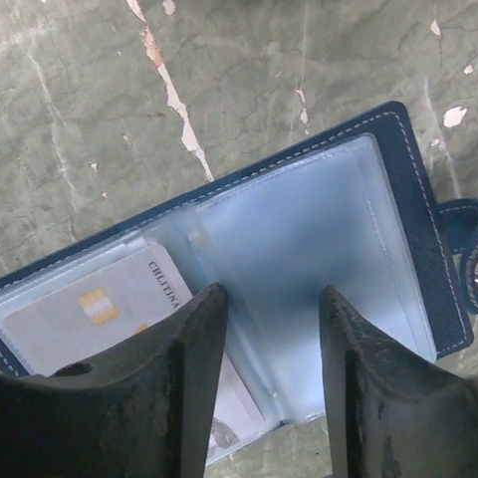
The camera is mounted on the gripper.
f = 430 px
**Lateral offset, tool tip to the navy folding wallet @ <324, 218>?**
Around 1.7 centimetres right.

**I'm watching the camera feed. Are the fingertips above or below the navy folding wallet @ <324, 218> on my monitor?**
In the shot, the fingertips are below the navy folding wallet @ <324, 218>.

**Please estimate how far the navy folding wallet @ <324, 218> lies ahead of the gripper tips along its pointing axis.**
1.3 centimetres in the pointing direction.

